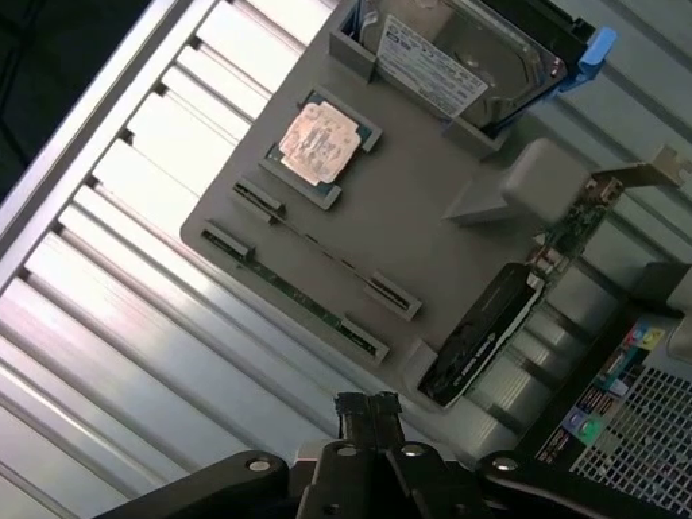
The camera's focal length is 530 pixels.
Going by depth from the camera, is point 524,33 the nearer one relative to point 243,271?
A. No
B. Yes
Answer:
B
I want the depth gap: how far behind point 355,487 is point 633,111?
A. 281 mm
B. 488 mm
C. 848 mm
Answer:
A
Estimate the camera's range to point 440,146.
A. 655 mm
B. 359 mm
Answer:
B
